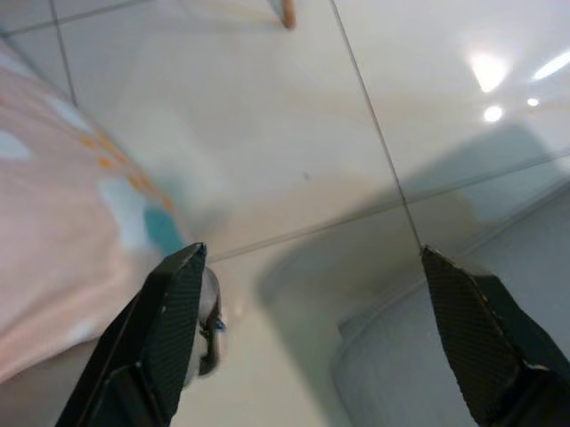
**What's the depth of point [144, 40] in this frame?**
81.8 cm.

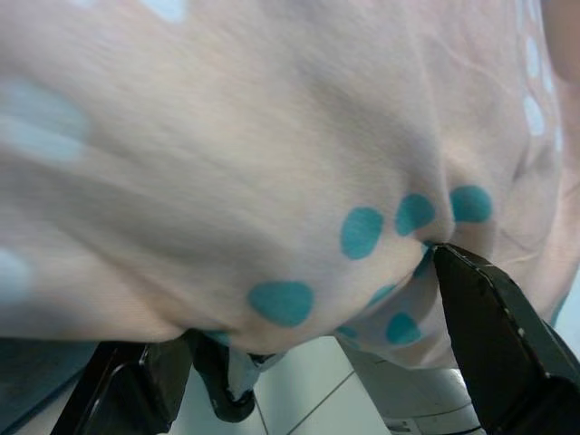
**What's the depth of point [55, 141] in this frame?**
5.3 cm.

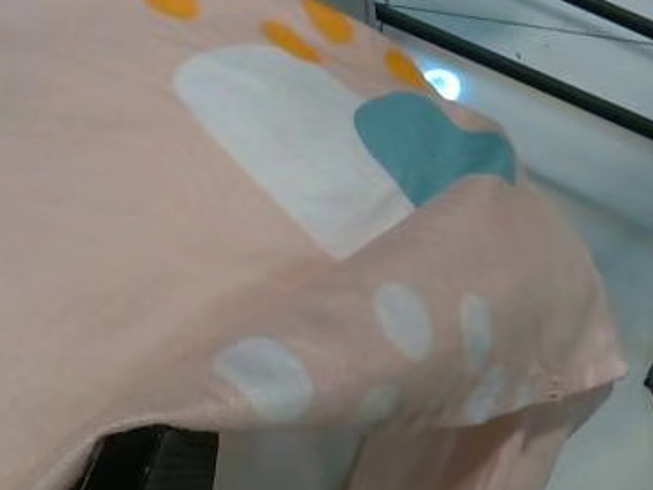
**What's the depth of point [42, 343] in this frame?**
10.1 cm.

